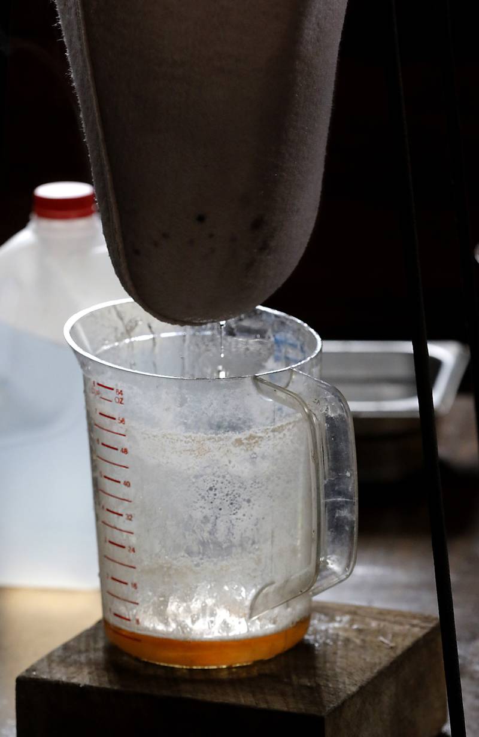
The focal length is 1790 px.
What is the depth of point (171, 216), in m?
0.817
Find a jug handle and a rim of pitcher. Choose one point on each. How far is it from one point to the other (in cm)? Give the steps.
Jug handle: at (324, 488), depth ≈ 95.2 cm
Rim of pitcher: at (182, 379), depth ≈ 92.7 cm
Gap across the image ≈ 9.4 cm
Depth gap = 95.2 - 92.7 = 2.5 cm
Straight-line distance = sqrt(gap across the image^2 + depth gap^2) = sqrt(9.4^2 + 2.5^2) = 9.7 cm
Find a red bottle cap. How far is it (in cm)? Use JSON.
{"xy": [64, 200], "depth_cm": 121.7}
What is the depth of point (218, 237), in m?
0.823
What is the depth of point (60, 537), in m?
1.247
